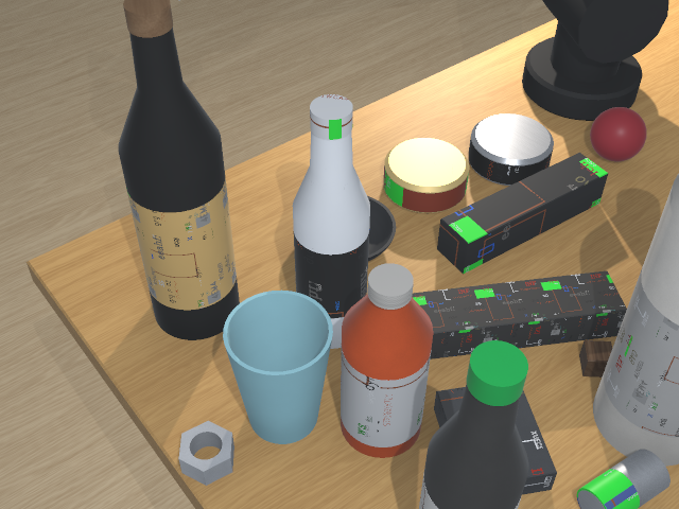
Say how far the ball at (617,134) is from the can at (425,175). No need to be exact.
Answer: 206 mm
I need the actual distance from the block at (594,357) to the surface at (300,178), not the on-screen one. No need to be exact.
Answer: 354 mm
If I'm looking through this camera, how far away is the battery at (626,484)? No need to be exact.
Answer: 625 mm
